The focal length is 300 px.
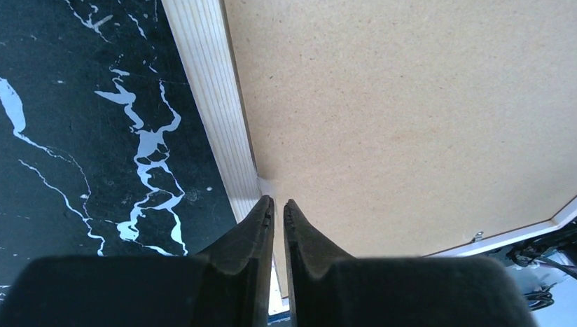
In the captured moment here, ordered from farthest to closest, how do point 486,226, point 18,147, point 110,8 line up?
point 486,226
point 18,147
point 110,8

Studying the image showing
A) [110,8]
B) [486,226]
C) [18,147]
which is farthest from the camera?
[486,226]

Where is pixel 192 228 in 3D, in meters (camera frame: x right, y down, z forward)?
(-0.061, 0.042, 0.192)

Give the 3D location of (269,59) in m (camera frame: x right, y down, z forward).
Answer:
(-0.007, -0.038, 0.110)

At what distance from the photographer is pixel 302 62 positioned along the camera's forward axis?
115mm

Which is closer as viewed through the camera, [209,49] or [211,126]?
[209,49]

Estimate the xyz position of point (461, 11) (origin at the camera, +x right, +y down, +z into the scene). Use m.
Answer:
(0.066, -0.059, 0.117)

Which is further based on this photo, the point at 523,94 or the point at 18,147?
the point at 523,94

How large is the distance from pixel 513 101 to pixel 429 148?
4.9 cm

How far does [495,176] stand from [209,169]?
207mm

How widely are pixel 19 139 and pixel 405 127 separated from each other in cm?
17.3

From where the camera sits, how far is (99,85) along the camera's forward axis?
0.363ft

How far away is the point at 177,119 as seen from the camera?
5.14 inches

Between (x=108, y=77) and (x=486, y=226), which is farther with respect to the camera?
(x=486, y=226)

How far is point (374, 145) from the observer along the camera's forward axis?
0.161m

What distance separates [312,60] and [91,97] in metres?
0.086

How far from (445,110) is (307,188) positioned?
8.2cm

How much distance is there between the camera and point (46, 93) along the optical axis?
10.7 centimetres

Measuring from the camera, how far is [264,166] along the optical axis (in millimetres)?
151

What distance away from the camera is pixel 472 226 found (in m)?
0.288

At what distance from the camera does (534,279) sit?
0.648 metres

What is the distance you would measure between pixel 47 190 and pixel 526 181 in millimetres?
325

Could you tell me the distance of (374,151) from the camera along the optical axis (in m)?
0.165
